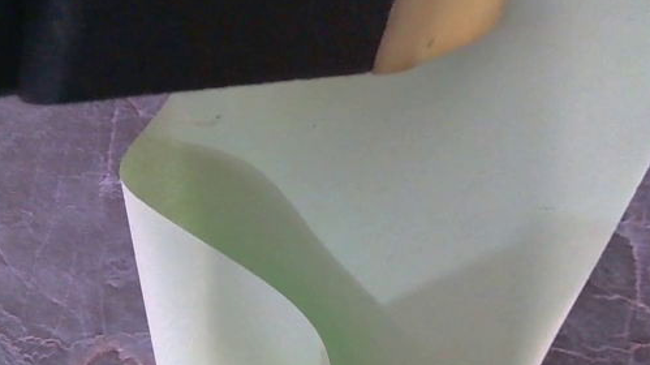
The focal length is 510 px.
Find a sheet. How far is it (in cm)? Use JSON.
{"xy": [433, 241], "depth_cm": 9.7}
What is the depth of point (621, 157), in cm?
8.6
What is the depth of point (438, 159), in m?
0.10
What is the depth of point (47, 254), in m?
0.14
